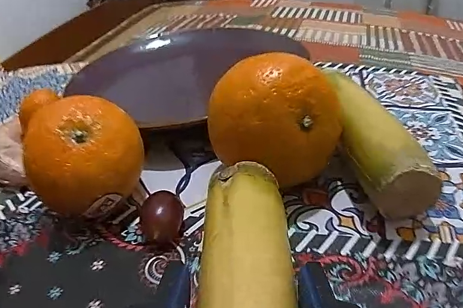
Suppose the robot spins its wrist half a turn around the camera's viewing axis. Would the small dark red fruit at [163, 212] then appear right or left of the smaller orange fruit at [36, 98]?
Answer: Left.
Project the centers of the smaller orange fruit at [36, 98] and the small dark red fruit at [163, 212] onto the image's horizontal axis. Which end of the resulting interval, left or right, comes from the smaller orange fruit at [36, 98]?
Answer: Left.
